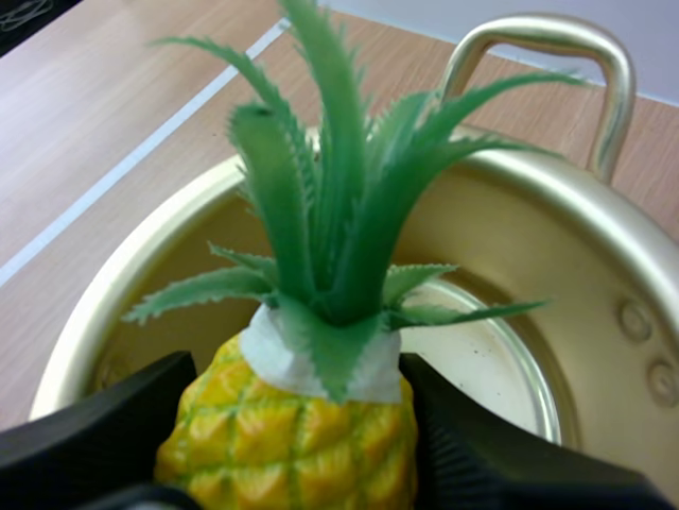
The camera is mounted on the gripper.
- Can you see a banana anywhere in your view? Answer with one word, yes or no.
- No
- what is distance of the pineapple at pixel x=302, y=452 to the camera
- about 7.4 cm
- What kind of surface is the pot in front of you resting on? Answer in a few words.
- A light wood-grain surface
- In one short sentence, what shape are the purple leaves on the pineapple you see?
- The pineapple's leaves are long and pointed, but they are green, not purple.
